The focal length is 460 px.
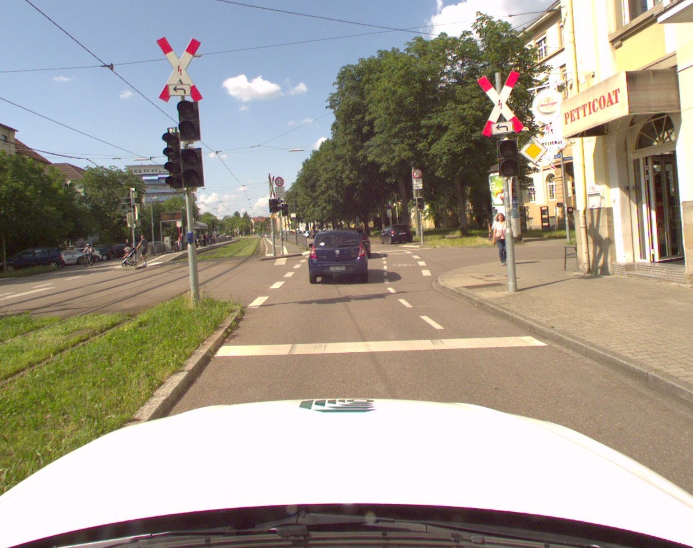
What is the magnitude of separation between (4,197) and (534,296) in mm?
30985

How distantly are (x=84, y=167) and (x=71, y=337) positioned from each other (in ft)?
217

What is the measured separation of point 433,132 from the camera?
29.0 meters

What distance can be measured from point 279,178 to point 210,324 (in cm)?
2183

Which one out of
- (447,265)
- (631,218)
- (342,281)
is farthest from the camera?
(447,265)

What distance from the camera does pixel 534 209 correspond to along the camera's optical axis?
42.7m

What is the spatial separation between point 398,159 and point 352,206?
27.7m

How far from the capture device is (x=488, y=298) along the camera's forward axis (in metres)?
9.08

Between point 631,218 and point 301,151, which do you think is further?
point 301,151

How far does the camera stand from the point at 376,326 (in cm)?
732

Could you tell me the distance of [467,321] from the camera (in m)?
7.53

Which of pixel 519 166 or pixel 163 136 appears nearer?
pixel 163 136

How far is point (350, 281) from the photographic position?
13.3m

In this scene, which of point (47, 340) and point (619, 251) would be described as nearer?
point (47, 340)

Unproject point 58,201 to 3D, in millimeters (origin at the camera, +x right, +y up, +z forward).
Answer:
(-28096, 6955, 42865)

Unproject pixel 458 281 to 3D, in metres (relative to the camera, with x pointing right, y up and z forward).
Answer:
(2.85, -0.15, 11.90)

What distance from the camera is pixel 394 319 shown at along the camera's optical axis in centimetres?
795

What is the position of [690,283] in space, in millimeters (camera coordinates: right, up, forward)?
(6010, -128, 8285)

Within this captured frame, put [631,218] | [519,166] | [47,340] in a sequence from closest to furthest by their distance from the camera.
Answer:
[47,340], [631,218], [519,166]

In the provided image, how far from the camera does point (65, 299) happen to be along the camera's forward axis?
12357 mm

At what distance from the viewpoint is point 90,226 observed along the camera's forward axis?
5710 cm

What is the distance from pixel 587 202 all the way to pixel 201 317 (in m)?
9.20

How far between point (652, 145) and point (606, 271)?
9.32 ft
